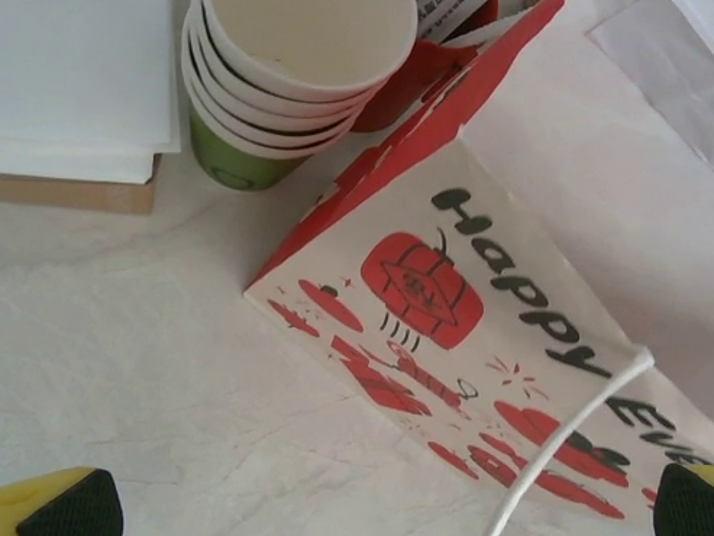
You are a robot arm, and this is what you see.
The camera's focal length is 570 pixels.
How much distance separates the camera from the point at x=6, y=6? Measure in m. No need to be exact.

approx. 0.29 meters

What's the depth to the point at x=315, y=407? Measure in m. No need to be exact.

approx. 0.37 meters

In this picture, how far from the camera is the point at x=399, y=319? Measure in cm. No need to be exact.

approx. 23 centimeters

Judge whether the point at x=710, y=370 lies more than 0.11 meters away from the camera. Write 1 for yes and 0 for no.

1

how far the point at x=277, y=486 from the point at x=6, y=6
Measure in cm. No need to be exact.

approx. 30 centimeters

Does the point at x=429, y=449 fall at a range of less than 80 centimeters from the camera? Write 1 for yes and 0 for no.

1

